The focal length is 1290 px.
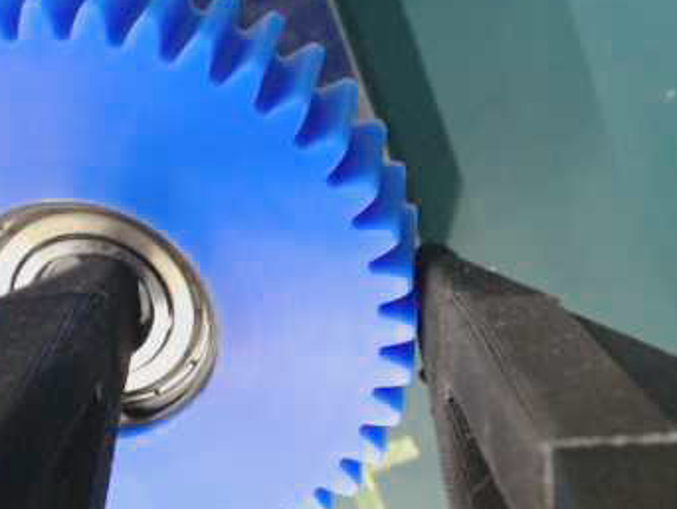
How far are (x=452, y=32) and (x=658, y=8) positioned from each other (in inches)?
1.47

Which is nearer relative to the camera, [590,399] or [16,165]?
[590,399]

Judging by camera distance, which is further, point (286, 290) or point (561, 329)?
point (286, 290)

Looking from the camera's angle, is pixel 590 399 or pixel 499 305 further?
pixel 499 305

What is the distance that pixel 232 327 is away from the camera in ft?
0.510

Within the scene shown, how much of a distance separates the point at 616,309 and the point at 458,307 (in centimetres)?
13.3

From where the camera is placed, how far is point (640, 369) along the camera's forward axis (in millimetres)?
107

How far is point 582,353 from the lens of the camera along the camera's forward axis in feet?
0.366

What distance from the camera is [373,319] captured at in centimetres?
15.3

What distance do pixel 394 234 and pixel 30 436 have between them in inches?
2.18

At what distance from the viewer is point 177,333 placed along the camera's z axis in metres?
0.158

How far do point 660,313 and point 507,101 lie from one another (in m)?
0.053

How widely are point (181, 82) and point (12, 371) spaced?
1.77 inches

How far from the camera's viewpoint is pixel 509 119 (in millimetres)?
244

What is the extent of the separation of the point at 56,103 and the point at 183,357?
1.42 inches

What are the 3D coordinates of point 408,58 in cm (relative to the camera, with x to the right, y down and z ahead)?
(1.3, -3.6, 24.0)

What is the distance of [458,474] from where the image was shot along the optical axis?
136mm

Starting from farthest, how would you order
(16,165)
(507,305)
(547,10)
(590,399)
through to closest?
(547,10), (16,165), (507,305), (590,399)

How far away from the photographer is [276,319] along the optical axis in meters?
0.154

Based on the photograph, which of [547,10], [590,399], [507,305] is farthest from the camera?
[547,10]

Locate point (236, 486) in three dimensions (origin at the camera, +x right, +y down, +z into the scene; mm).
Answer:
(-13, 30, 166)

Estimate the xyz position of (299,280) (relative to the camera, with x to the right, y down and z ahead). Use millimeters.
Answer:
(-5, 3, 151)

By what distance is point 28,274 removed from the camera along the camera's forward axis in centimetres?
15.6
